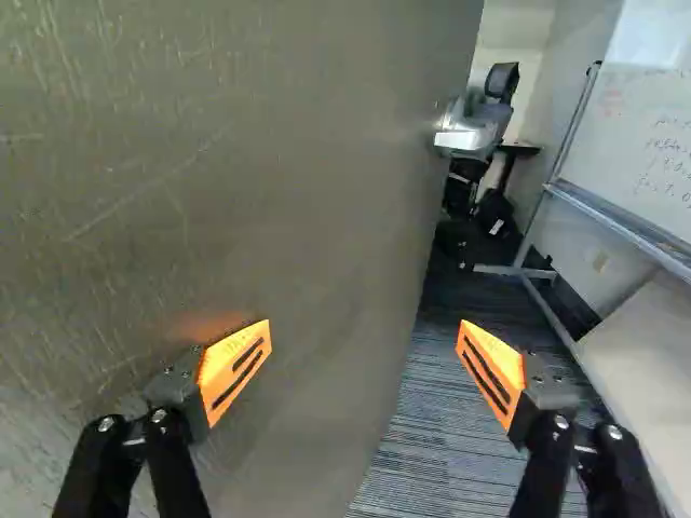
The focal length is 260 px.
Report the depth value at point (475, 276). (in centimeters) 181.8 centimeters
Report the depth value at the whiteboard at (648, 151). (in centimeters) 88.4 centimeters
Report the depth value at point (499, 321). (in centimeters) 146.6 centimeters
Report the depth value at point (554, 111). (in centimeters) 197.2 centimeters
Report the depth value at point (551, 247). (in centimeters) 183.7 centimeters
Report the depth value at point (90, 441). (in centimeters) 9.1 centimeters
